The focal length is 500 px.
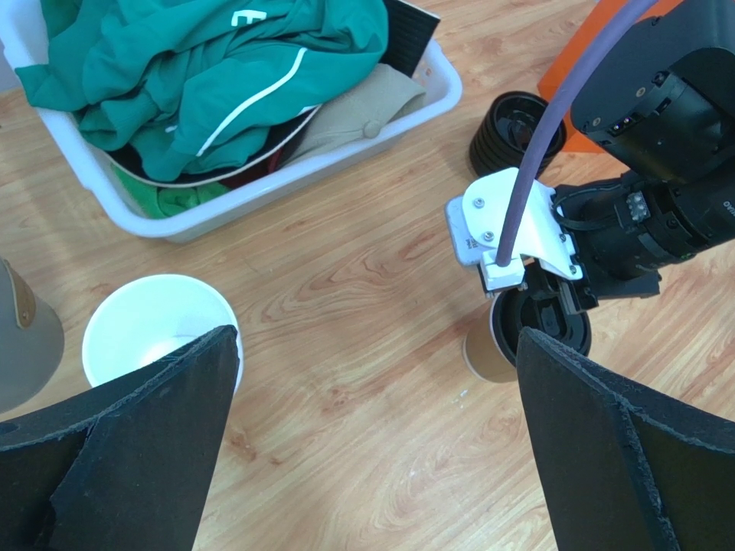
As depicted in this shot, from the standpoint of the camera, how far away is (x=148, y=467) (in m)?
0.093

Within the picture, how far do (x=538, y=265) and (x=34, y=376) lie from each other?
0.380 m

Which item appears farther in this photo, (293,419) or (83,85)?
(293,419)

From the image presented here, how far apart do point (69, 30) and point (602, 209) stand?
1.328ft

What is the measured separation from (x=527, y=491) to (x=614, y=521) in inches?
16.37

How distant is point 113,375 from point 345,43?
11.46 inches

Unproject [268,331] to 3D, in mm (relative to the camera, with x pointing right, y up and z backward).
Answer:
(-91, -52, -462)

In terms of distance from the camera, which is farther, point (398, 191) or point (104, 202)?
point (398, 191)

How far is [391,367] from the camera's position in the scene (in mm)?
474

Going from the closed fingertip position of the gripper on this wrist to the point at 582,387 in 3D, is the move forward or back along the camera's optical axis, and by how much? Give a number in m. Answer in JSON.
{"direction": "back", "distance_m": 0.048}

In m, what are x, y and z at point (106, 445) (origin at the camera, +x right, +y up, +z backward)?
(-0.041, -0.027, -0.079)

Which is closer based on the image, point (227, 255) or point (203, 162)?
point (203, 162)

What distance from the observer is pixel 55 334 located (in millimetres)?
402

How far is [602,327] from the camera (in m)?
0.546

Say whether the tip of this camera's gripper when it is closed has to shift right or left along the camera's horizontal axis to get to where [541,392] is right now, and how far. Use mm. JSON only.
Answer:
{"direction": "right", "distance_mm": 41}

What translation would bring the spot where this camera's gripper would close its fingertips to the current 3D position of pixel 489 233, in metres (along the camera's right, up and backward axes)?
(0.062, 0.043, -0.114)

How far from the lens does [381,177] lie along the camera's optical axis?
1.829 feet

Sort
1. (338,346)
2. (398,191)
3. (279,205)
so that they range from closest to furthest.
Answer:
(338,346) < (279,205) < (398,191)

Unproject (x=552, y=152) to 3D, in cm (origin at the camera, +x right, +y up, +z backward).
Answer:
(19.7, 13.1, -52.4)

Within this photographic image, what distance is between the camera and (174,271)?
1.523 ft

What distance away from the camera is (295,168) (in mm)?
411

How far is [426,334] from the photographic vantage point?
0.496m

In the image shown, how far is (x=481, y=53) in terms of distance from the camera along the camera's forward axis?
67.4 cm

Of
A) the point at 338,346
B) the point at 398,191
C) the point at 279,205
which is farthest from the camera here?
the point at 398,191

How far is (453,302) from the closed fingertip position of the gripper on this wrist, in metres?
0.378

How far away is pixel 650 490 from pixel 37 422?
0.318 feet

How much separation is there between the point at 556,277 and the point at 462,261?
67 mm
